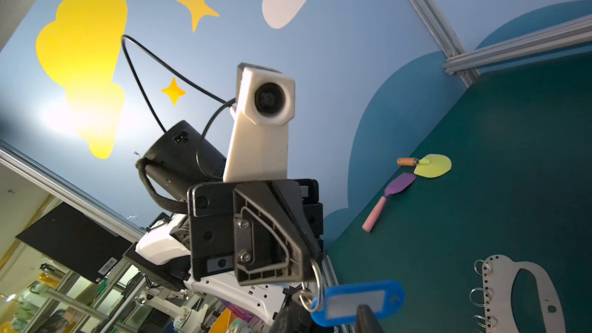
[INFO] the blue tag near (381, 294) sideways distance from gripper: right by 30 millimetres
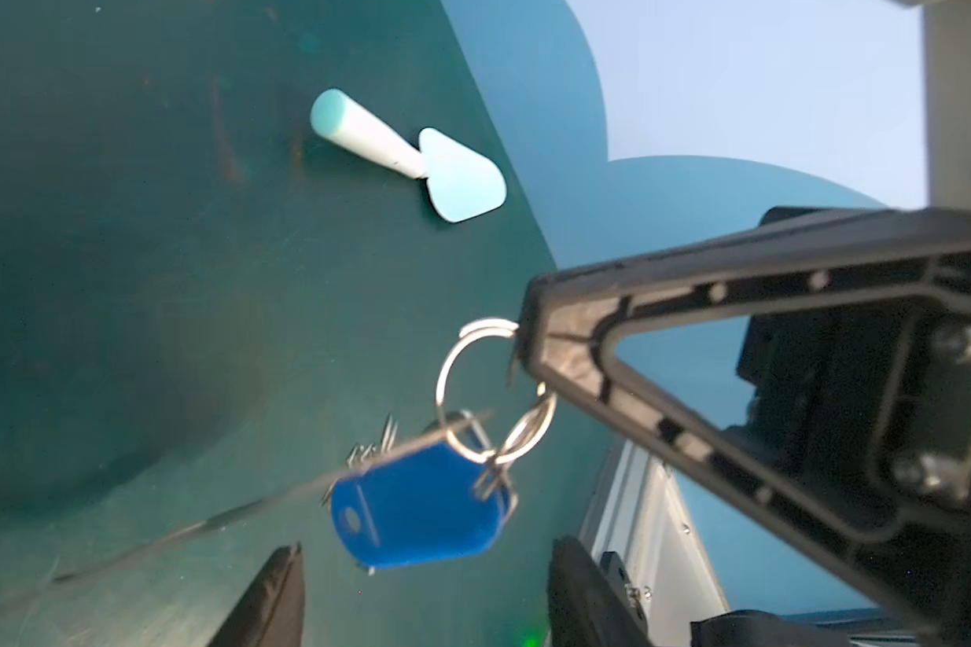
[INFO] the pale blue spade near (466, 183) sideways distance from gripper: right by 35 millimetres
